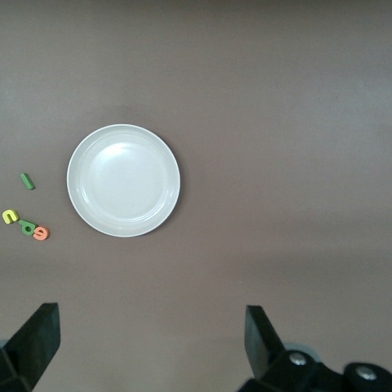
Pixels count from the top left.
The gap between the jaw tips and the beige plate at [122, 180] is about 42.8 cm.
